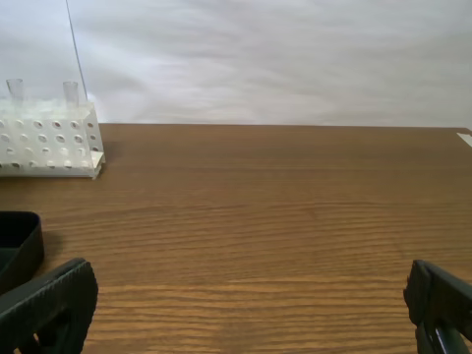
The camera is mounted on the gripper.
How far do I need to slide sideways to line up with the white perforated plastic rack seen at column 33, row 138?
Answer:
Best guess: 0.285 m to the left.
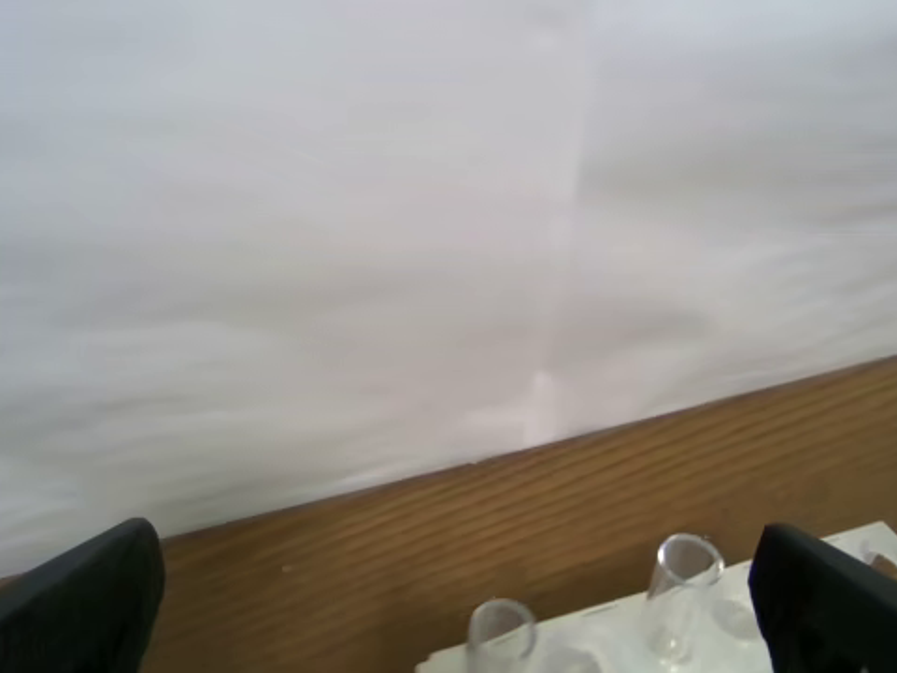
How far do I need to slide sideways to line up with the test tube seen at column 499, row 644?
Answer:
Best guess: 0.011 m to the right.
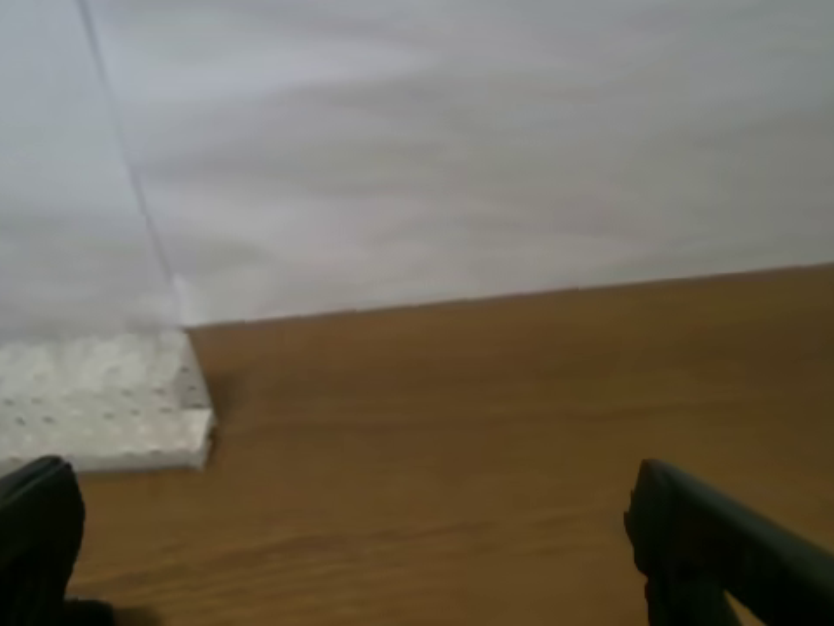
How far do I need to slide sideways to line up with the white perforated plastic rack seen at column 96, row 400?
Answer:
Best guess: 0.189 m to the left.
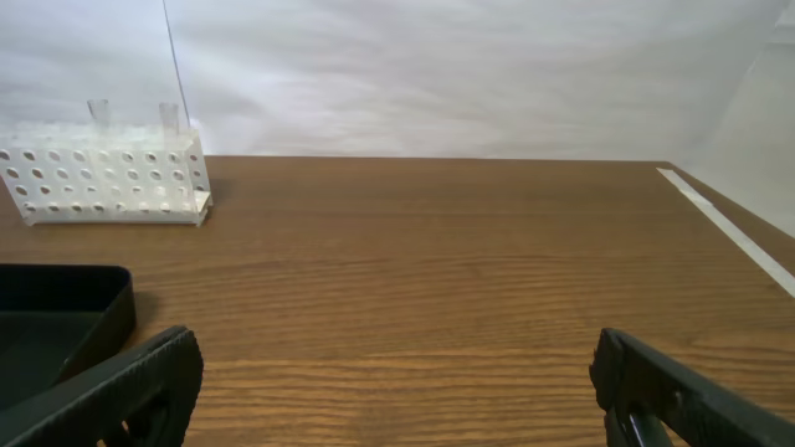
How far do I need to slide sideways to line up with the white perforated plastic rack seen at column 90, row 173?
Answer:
Best guess: 0.315 m to the left.
